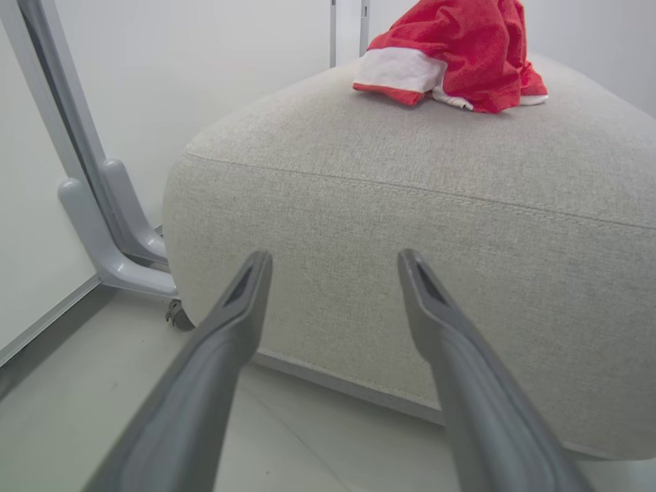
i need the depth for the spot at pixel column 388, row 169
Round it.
About 26 cm

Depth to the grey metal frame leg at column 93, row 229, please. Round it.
About 55 cm

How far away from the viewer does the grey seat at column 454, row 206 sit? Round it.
About 24 cm

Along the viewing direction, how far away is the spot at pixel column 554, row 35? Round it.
About 99 cm

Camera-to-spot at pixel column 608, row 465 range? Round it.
About 37 cm

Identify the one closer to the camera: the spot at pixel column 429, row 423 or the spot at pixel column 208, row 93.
The spot at pixel column 429, row 423

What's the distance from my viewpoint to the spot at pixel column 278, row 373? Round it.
About 51 cm

